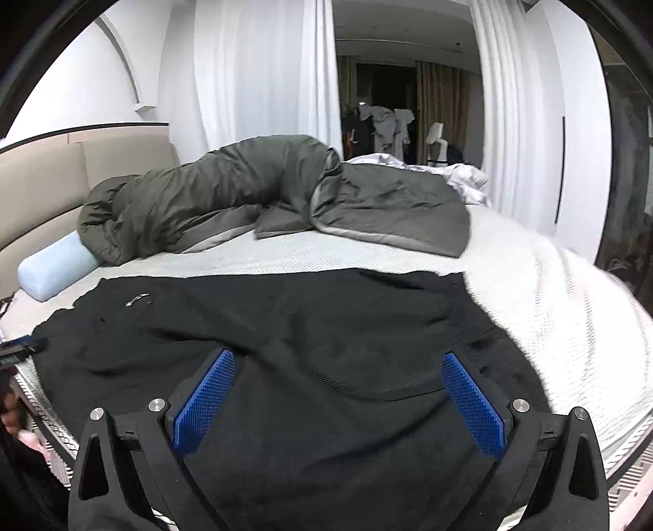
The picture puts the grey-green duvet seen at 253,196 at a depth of 839 millimetres.
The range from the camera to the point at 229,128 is 1576 millimetres.
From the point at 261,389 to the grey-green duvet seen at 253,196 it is 778 millimetres.
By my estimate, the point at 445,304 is 338 millimetres from the camera.
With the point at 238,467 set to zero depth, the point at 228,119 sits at 1396 millimetres.
